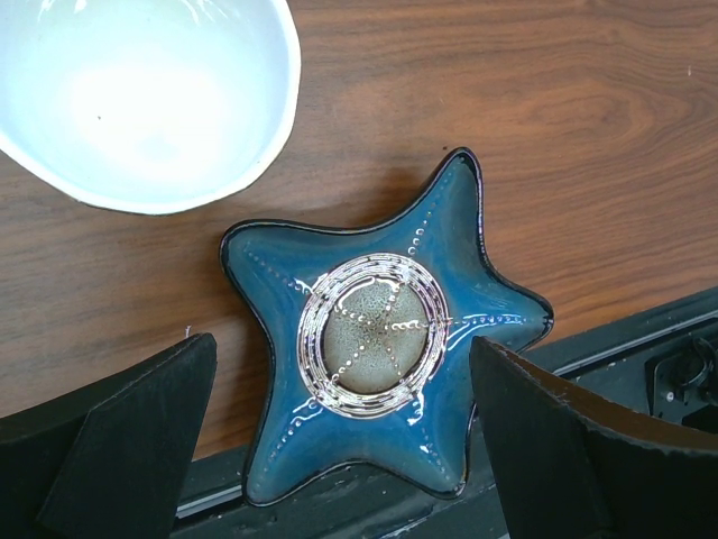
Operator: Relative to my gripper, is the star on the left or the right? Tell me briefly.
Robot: My answer: right.
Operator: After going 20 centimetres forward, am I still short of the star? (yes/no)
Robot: No.
